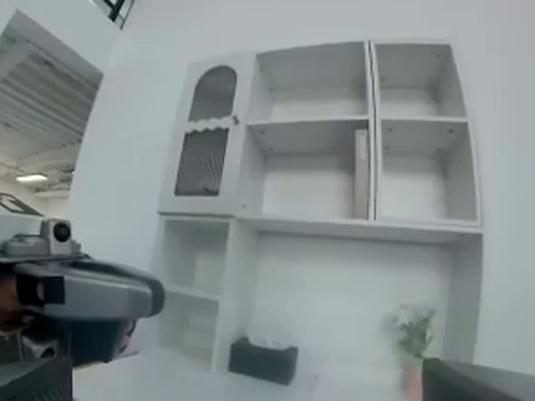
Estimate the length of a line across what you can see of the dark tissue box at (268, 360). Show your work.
Actual span ≈ 21.2 cm
Edges: (230, 352), (296, 367)
Apparent span = √((296 - 230)² + (367 - 352)²) = 68 px
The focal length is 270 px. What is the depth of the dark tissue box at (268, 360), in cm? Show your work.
Depth = focal length × actual span / apparent span = 270 × 21.2 / 68 = 84.2 cm
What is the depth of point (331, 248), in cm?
93.8
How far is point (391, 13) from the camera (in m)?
0.966
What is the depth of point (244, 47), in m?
1.218
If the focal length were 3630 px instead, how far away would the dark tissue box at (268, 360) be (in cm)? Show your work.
Depth = focal length × actual span / apparent span = 3630 × 21.2 / 68 = 1131.7 cm
